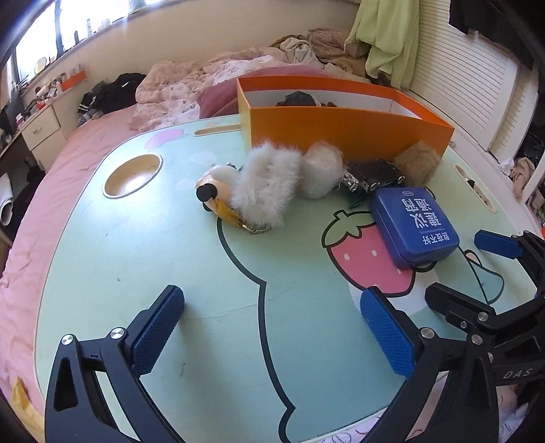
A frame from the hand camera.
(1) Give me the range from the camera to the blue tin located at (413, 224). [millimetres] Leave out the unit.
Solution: 120
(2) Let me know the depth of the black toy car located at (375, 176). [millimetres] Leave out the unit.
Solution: 146
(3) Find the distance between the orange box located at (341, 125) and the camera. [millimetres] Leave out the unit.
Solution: 139
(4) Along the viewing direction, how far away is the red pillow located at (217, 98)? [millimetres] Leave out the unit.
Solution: 327
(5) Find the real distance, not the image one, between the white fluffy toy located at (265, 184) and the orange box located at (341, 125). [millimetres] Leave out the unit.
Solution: 78
